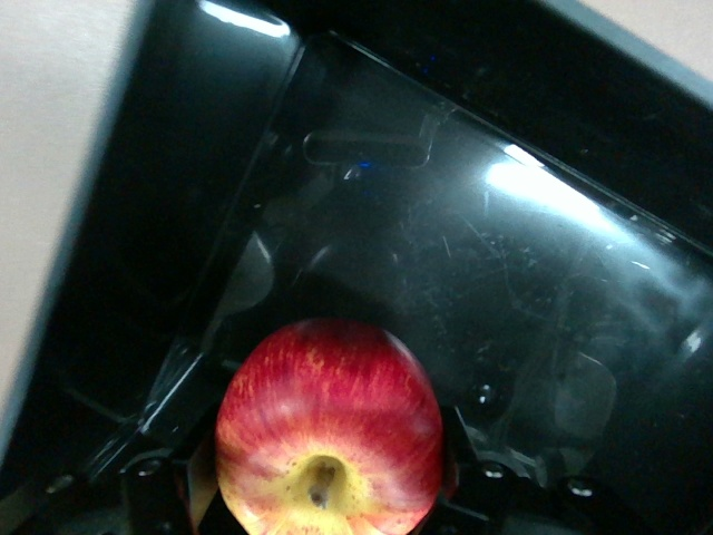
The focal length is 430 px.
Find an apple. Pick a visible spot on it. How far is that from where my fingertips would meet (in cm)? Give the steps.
Where the fingertips would meet: pixel (333, 435), depth ≈ 16.4 cm
Apple: pixel (330, 428), depth ≈ 11.3 cm
Ahead = object depth - fingertip depth = 11.3 - 16.4 = -5.1 cm
Right of the fingertips ≈ 0.3 cm
Down from the fingertips ≈ -2.1 cm
Total distance = sqrt(ahead^2 + right^2 + down^2) = sqrt((-5.1)^2 + 0.3^2 + (-2.1)^2) = 5.5 cm
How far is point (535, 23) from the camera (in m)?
0.090
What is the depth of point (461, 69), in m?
0.142
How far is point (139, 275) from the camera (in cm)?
14.4
